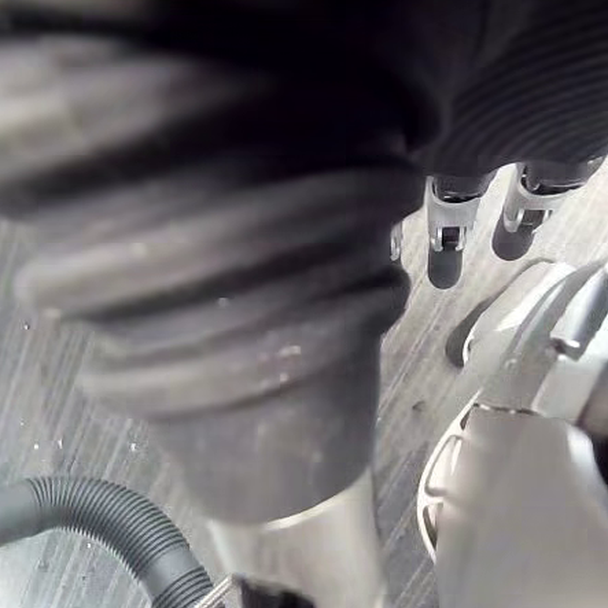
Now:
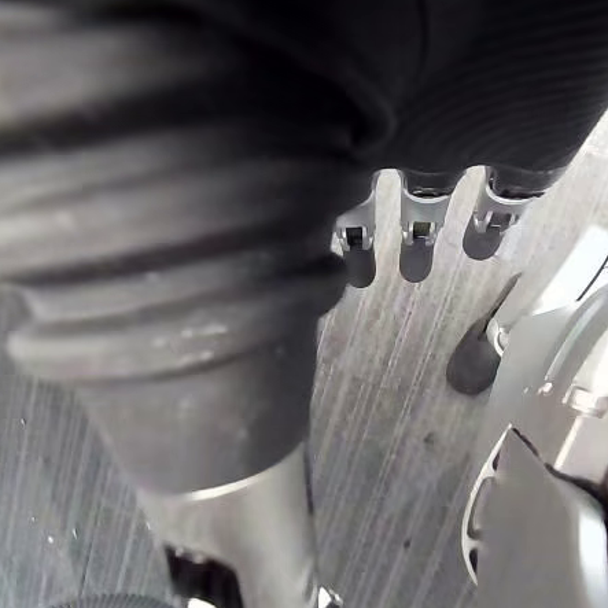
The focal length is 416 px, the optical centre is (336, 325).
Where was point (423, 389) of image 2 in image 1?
[421, 357]
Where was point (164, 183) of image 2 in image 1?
moved
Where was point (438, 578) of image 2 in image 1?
[402, 541]
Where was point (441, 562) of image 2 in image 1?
[407, 527]
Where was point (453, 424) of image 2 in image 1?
[444, 396]
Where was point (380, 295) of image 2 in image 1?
hidden
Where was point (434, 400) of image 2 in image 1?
[430, 369]
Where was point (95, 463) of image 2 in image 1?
hidden
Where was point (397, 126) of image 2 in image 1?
on the gripper
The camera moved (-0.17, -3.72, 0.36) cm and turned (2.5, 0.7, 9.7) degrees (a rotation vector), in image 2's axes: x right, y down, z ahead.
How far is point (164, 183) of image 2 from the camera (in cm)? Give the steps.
Match in image 1: it moved, so can't triangulate
Depth by eye ≈ 4.7 cm
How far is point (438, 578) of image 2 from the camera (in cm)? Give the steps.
Match in image 1: (402, 541)
Lens distortion: small
Without the rotation = (402, 541) rotated by (-2.5, -0.7, -9.7) degrees = (436, 550)
Parallax in y = 550 − 578 = -28 px
Pixels from centre = 550 − 325 = 225 px
Depth = (focal length × move down − pixels from centre × move ahead) ÷ parallax = (416 × (-3.72) − 225 × 0.36) ÷ (-28) = (-1547.52 − 81) ÷ (-28) = -1628.52 ÷ (-28) = 58.2 cm
